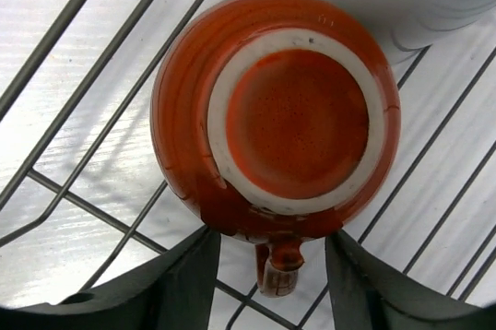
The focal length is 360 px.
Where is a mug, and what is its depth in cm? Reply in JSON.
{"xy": [275, 100], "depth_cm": 9.5}
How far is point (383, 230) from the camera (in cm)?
19.8
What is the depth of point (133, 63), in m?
0.160
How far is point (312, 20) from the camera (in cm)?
9.6
